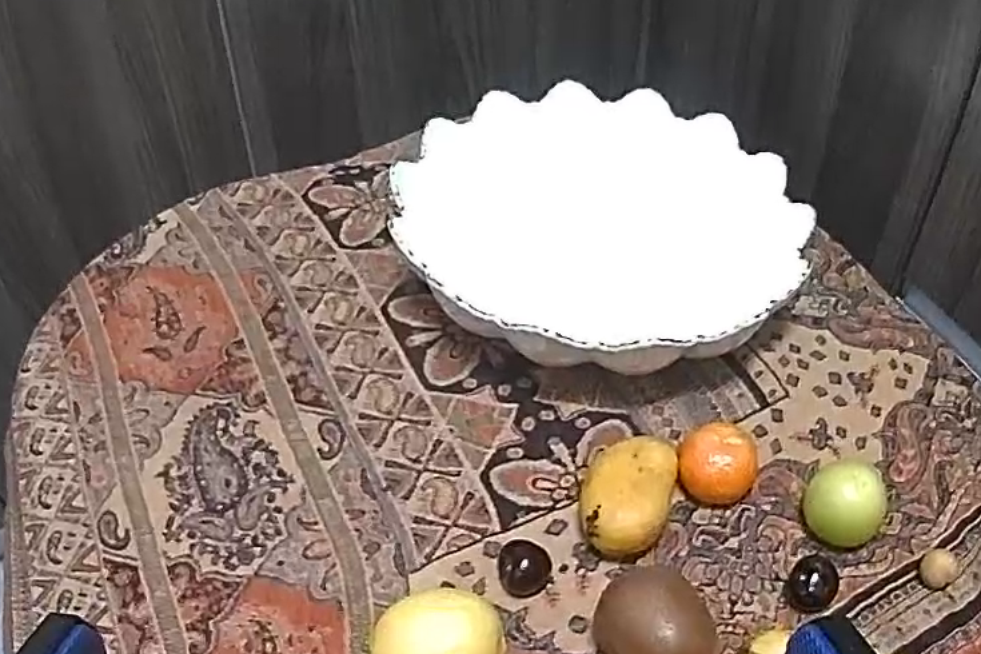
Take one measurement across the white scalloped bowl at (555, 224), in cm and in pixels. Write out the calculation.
True size ≈ 27.1 cm
Edge pixels: (395, 206), (802, 249)
Size in the image = √((802 − 395)² + (249 − 206)²) = 409 px
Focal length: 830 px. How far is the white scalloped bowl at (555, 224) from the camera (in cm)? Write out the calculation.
Distance = focal length × true size / size in the image = 830 × 27.1 / 409 = 55.0 cm
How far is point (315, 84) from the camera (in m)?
0.700
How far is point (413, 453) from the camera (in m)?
0.471
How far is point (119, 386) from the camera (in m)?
0.510
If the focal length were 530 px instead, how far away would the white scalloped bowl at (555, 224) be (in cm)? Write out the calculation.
Distance = focal length × true size / size in the image = 530 × 27.1 / 409 = 35.1 cm
